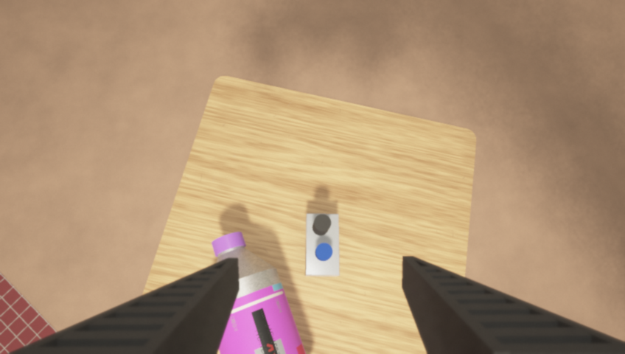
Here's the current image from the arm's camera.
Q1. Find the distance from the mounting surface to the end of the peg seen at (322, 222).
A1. 26 millimeters

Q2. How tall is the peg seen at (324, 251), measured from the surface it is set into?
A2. 11 millimeters

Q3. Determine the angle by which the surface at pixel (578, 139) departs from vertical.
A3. 90°

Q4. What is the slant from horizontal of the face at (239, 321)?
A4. 12°

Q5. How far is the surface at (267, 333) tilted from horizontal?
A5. 18°

